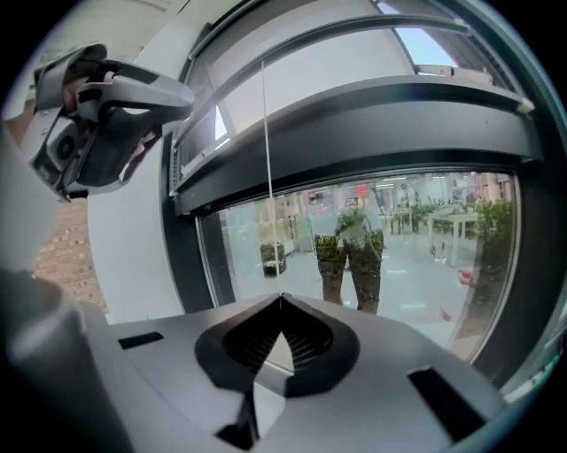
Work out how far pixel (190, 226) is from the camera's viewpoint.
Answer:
about 17.0 inches
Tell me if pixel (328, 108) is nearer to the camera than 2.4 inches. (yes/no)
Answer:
no
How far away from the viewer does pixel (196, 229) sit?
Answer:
about 17.7 inches
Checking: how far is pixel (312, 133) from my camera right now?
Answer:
about 5.5 inches
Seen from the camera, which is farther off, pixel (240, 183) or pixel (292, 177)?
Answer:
pixel (240, 183)
